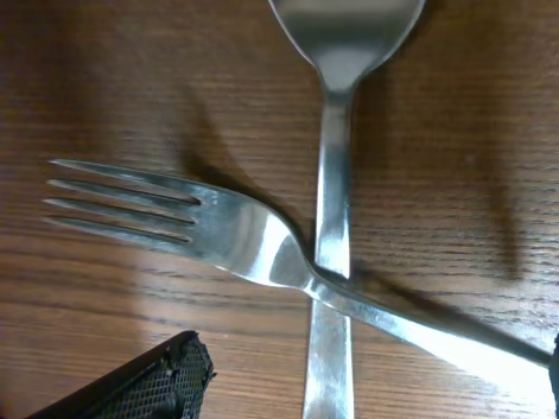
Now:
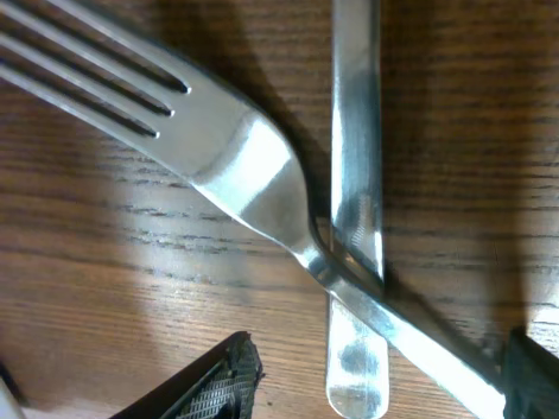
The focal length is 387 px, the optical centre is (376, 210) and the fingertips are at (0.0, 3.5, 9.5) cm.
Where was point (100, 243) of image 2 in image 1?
[123, 299]
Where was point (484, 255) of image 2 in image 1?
[422, 306]
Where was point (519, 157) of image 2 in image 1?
[440, 239]
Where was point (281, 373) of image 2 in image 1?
[265, 408]
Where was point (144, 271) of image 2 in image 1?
[157, 321]
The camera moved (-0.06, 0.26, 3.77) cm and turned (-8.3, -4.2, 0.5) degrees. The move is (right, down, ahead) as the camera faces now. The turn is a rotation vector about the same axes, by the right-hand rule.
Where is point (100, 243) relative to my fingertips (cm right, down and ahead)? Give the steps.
In image 1: (123, 299)
Lens distortion: small
With the camera's turn undone = (123, 299) rotated by (8.3, 4.2, -0.5) degrees = (167, 241)
Parallax in x = 167 - 100 = 67 px
Pixels from centre = 167 - 376 = -209 px
Depth = (focal length * move right - pixels from centre * move ahead) / parallax = (387 * (-0.06) - (-209) * 3.77) / 67 = (-23.22 - (-787.93)) / 67 = 764.71 / 67 = 11.4 cm
Right of the camera = (x - centre x) * depth / focal length = (100 - 376) * 11.4 / 387 = -8.1 cm
Down from the camera = (y - centre y) * depth / focal length = (243 - 210) * 11.4 / 387 = 1.0 cm
From the fingertips = (right, down, depth) - fingertips = (-8.1, 1.0, 11.4) - (0.0, 3.5, 9.5) = (-8.1, -2.5, 1.9) cm
Between the fingers? no
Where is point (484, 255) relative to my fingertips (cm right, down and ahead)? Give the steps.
In image 1: (422, 306)
Lens distortion: small
With the camera's turn undone = (422, 306) rotated by (8.3, 4.2, -0.5) degrees = (450, 248)
Parallax in x = 450 - 484 = -34 px
Pixels from centre = 450 - 376 = 74 px
Depth = (focal length * move right - pixels from centre * move ahead) / parallax = (387 * (-0.06) - 74 * 3.77) / (-34) = (-23.22 - 278.98) / (-34) = -302.2 / (-34) = 8.9 cm
Right of the camera = (x - centre x) * depth / focal length = (484 - 376) * 8.9 / 387 = 2.5 cm
Down from the camera = (y - centre y) * depth / focal length = (255 - 210) * 8.9 / 387 = 1.0 cm
From the fingertips = (right, down, depth) - fingertips = (2.5, 1.0, 8.9) - (0.0, 3.5, 9.5) = (2.5, -2.5, -0.6) cm
Between the fingers? no
